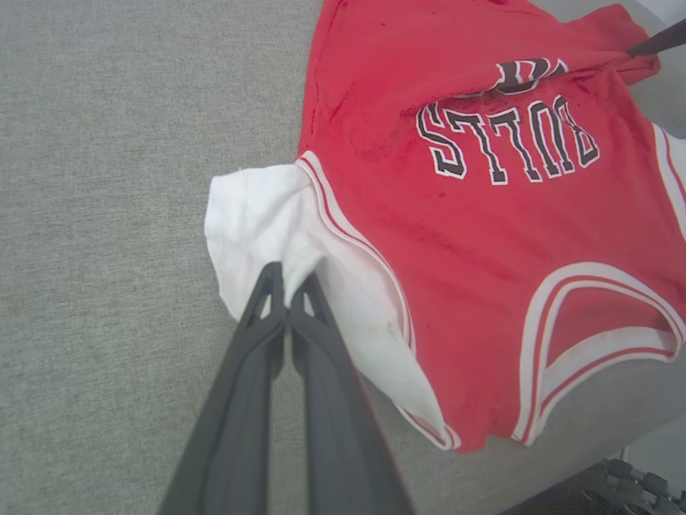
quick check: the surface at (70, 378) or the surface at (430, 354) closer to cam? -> Going with the surface at (70, 378).
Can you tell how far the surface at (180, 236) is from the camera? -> The camera is 0.173 metres from the surface at (180, 236).
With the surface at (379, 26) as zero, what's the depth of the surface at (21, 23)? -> Something like -0.077 metres.
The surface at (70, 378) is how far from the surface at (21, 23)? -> Estimated: 0.238 metres.
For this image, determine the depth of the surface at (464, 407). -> Somewhere near 0.187 metres.
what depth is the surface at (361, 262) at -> I'd say 0.188 metres.
